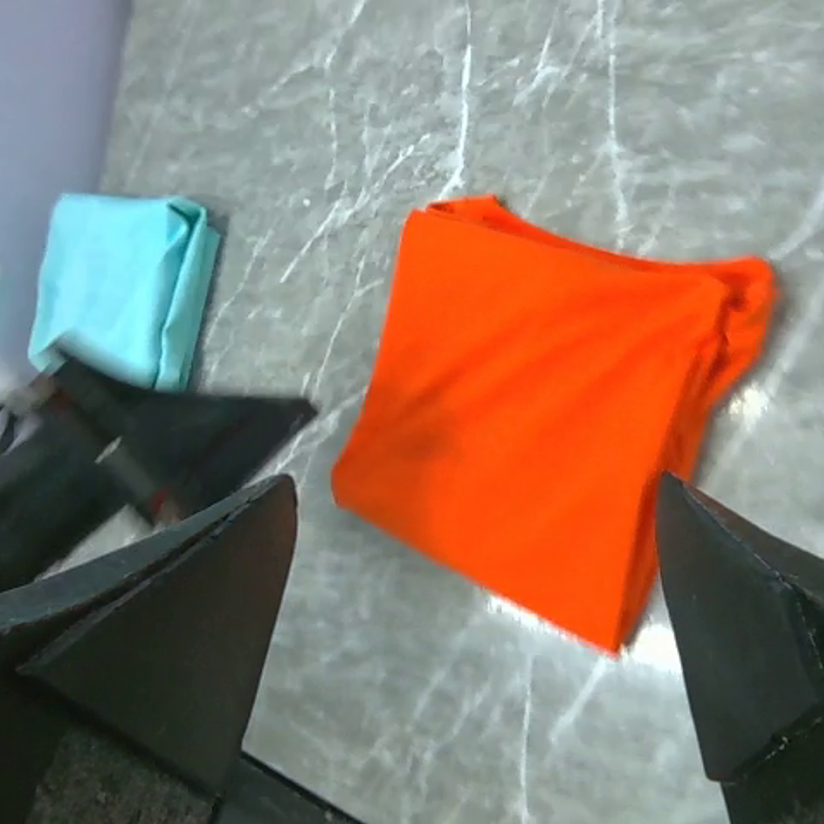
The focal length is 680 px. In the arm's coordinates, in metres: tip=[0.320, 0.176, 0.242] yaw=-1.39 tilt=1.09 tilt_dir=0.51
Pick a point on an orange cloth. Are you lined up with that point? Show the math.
Orange cloth: at (554, 371)
Spot straight below the gripper: (733, 492)
Error right in the picture ≈ -0.088 m
Error up in the picture ≈ 0.067 m
Picture right, in the arm's axes = (cos(yaw), sin(yaw)) = (cos(-1.39), sin(-1.39)) = (0.180, -0.984)
Picture up, in the arm's axes = (-sin(yaw), cos(yaw)) = (0.984, 0.180)
Move = error right × picture right + error up × picture up = -0.088 × (0.180, -0.984) + 0.067 × (0.984, 0.180) = (0.050, 0.099) m
Target = tip + move = (0.320, 0.176) + (0.050, 0.099) = (0.370, 0.275) m
Length of the move = √(0.050² + 0.099²) = 0.111 m
Lined up (within 0.02 m)? 0.111 ≥ 0.02, so no
